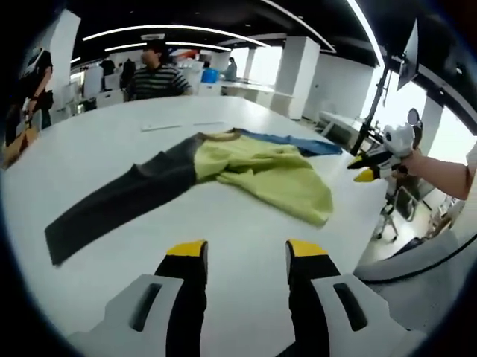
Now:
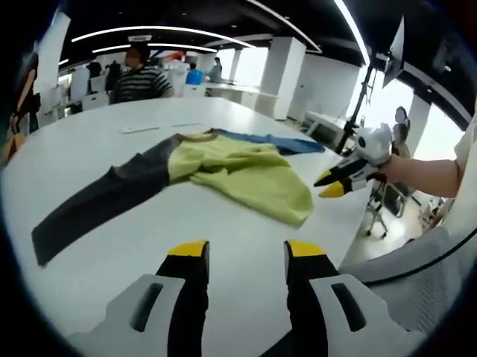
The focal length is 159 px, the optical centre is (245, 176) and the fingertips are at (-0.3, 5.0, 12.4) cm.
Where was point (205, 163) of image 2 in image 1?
[231, 163]
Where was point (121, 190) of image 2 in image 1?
[146, 188]
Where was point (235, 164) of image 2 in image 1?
[261, 165]
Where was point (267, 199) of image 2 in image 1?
[292, 200]
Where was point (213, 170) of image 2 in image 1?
[239, 170]
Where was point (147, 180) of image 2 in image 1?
[173, 178]
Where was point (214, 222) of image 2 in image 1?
[242, 222]
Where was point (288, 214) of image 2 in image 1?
[311, 215]
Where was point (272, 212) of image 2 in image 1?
[297, 212]
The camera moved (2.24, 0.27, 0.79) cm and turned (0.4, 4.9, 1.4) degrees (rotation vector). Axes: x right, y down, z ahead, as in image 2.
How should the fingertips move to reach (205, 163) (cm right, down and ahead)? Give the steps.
Match in image 1: (231, 163)
Lens distortion: too large to triangulate
Depth ≈ 28.3 cm
Right of the camera ≈ -7.3 cm
Down from the camera ≈ -2.4 cm
From the fingertips = (right, down, depth) - fingertips = (-7.3, -2.4, 28.3) - (-0.3, 5.0, 12.4) = (-7.0, -7.4, 15.9) cm
Would the fingertips close on that exact spot? no
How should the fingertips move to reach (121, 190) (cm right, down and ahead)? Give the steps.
Match in image 1: (146, 188)
Lens distortion: too large to triangulate
Depth ≈ 18.8 cm
Right of the camera ≈ -19.1 cm
Down from the camera ≈ 2.2 cm
From the fingertips = (right, down, depth) - fingertips = (-19.1, 2.2, 18.8) - (-0.3, 5.0, 12.4) = (-18.8, -2.8, 6.4) cm
Would the fingertips close on that exact spot? no
